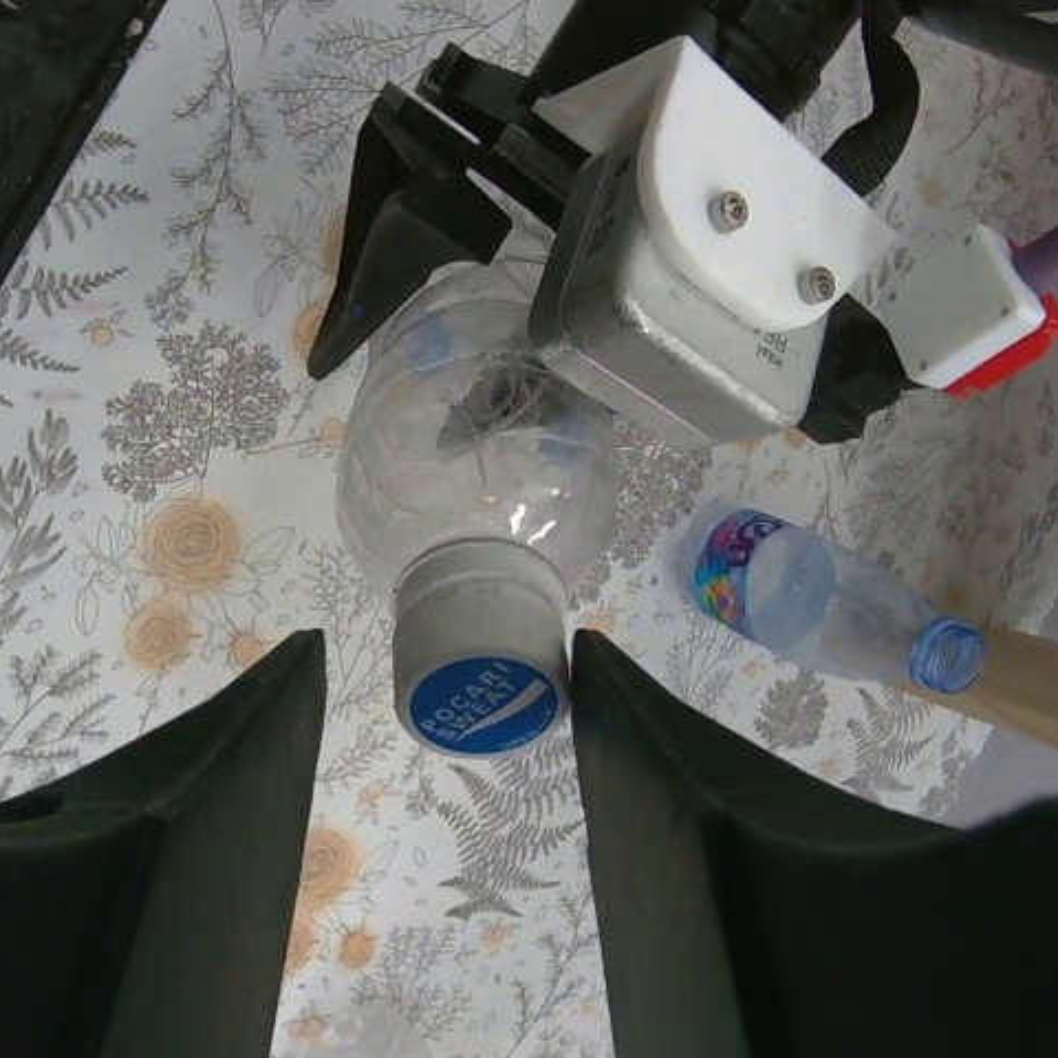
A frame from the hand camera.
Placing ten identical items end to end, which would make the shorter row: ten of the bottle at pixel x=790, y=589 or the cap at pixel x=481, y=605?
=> the cap
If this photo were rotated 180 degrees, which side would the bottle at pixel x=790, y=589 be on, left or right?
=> left
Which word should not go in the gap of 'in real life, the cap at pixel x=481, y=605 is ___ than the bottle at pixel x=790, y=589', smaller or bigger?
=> bigger
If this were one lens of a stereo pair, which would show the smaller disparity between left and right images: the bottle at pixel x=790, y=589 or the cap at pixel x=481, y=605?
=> the bottle
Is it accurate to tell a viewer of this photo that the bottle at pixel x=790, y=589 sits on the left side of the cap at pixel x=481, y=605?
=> no
